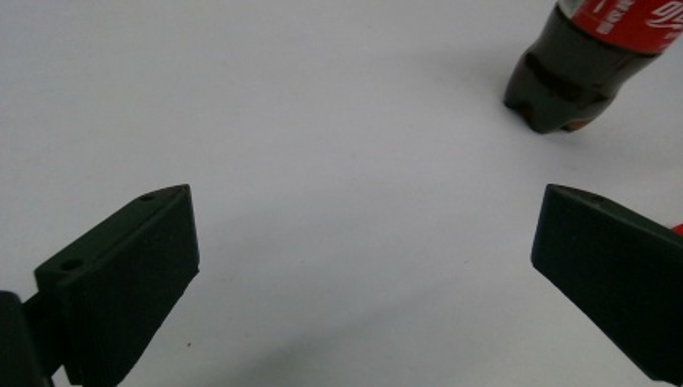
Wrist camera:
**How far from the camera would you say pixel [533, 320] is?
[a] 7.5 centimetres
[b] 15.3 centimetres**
b

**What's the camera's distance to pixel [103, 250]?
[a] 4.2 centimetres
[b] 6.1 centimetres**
b

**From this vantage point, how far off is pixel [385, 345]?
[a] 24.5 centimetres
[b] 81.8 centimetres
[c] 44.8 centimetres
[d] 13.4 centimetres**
d

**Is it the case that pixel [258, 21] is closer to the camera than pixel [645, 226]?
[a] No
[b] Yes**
a

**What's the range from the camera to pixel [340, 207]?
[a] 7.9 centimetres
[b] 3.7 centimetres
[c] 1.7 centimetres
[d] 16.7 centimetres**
d

